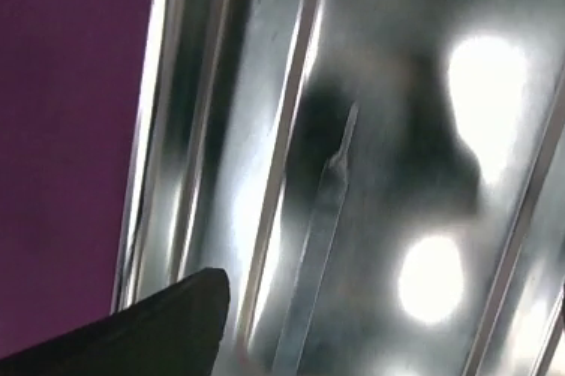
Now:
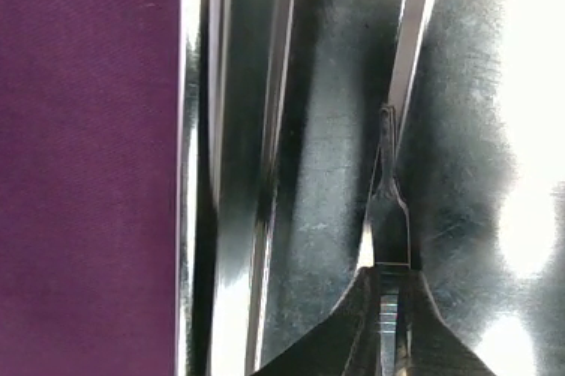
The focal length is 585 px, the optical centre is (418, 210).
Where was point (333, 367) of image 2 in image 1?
on the gripper
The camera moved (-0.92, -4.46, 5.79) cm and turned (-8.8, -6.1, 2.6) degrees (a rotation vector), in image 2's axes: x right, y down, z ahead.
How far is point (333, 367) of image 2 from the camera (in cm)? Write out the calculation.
In image 1: it moves with the camera, so can't triangulate
Estimated depth ≈ 8.5 cm
